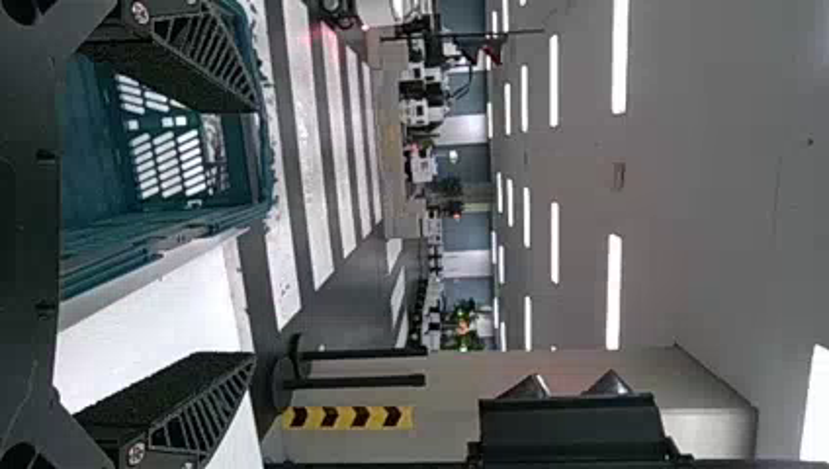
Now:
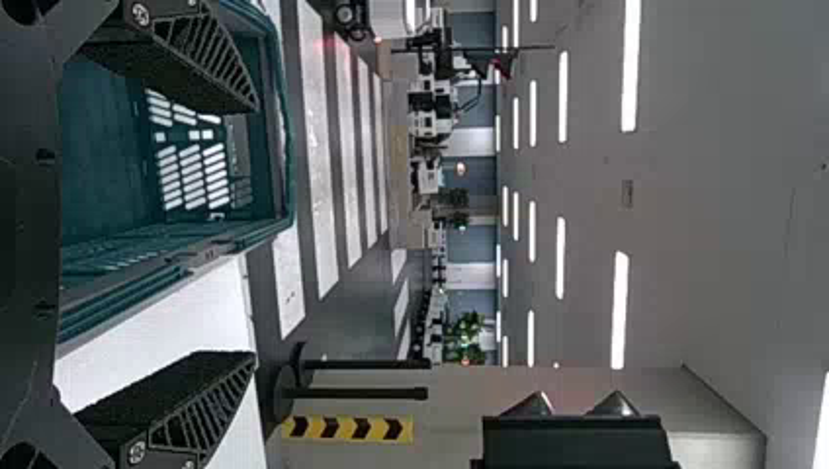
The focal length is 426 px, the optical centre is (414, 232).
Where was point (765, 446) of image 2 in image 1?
[757, 419]
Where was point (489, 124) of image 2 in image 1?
[481, 110]
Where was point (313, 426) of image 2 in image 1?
[313, 416]
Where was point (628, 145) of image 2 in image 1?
[618, 128]
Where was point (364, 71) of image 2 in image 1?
[353, 60]
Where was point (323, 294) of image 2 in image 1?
[318, 285]
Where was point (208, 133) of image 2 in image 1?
[181, 120]
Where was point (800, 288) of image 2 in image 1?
[789, 263]
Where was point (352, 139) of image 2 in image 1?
[343, 129]
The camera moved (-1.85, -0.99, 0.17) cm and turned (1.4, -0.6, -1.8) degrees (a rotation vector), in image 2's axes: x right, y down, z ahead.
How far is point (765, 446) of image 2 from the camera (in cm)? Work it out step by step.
Match in image 1: (757, 419)
Lens distortion: small
With the camera's turn undone = (757, 419) rotated by (-1.4, 0.6, 1.8) degrees = (762, 444)
Shift in x = 762 - 765 = -3 px, too small to triangulate
Depth by eye ~ 224.9 cm
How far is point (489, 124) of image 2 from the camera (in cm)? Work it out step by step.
Match in image 1: (481, 110)
Lens distortion: small
With the camera's turn undone = (481, 110) rotated by (-1.4, 0.6, 1.8) degrees = (489, 123)
Shift in y = 123 - 124 = -1 px, too small to triangulate
Depth by eye ~ 1153.2 cm
